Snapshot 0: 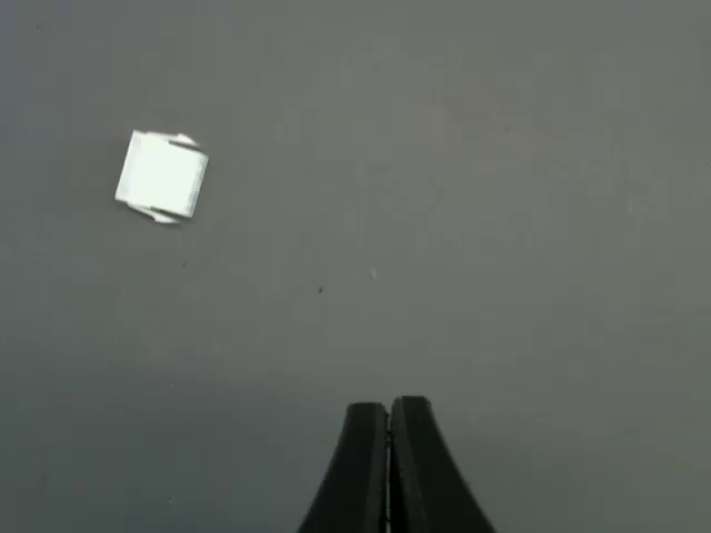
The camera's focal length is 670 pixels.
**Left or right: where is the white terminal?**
left

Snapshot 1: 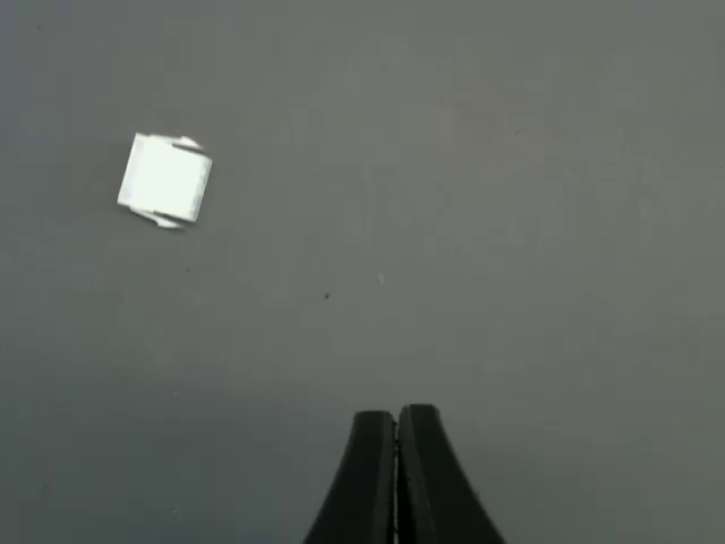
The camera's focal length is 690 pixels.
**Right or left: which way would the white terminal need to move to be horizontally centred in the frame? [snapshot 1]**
right

